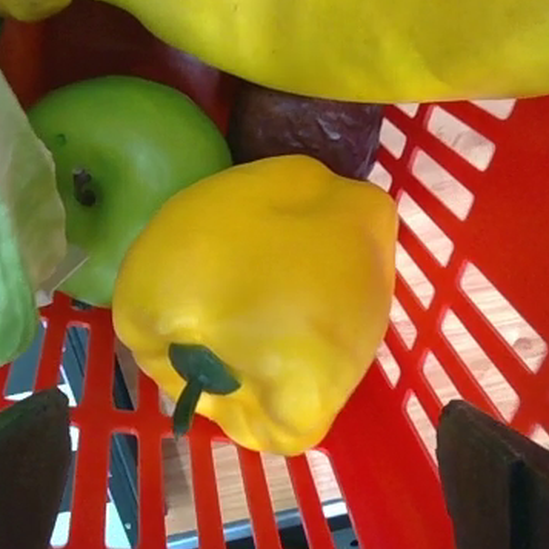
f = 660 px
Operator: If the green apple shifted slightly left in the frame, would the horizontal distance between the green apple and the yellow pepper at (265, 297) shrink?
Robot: no
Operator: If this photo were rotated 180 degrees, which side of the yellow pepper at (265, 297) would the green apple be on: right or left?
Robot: right
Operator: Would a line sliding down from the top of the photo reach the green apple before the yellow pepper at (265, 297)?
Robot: yes
